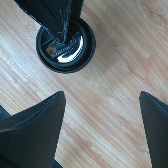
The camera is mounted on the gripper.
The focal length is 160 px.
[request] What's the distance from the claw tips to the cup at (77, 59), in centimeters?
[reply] 9.9
